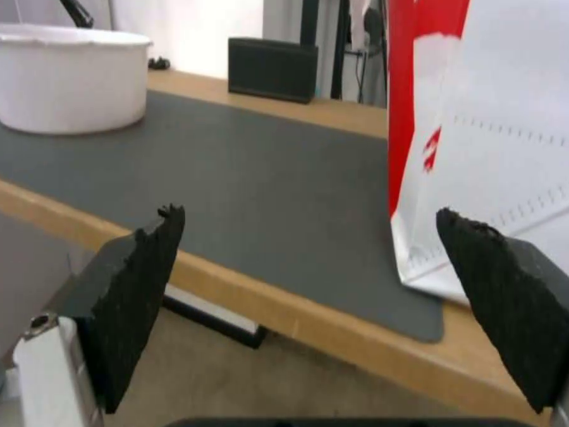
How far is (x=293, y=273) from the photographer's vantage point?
255 millimetres

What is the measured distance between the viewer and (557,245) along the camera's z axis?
0.190 m

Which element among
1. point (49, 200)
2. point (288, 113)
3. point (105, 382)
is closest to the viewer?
point (105, 382)

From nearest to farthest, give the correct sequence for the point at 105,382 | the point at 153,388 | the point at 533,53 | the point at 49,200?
the point at 105,382 → the point at 533,53 → the point at 49,200 → the point at 153,388

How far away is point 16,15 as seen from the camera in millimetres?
1077

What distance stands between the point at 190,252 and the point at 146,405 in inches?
41.73

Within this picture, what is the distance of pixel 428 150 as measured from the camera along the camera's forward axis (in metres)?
0.214

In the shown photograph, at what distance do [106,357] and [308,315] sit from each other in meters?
0.166

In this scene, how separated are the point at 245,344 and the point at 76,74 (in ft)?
3.599

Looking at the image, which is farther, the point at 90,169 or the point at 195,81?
the point at 195,81

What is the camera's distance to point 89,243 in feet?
1.022

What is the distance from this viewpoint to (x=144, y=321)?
0.097m

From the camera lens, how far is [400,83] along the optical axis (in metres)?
0.226

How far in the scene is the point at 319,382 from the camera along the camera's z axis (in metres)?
1.234

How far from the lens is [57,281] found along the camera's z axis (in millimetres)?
1428

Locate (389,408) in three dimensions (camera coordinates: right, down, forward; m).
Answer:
(0.400, 0.561, 1.161)

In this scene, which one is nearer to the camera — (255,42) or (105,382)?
(105,382)

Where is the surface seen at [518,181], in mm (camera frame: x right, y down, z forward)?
(149, -15, 192)

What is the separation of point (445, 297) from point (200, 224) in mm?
221

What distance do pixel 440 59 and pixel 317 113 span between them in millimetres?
500

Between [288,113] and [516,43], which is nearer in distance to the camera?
[516,43]

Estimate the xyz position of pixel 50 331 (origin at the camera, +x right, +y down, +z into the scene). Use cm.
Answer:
(-5.4, 2.0, 7.0)

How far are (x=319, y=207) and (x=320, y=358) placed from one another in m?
1.077
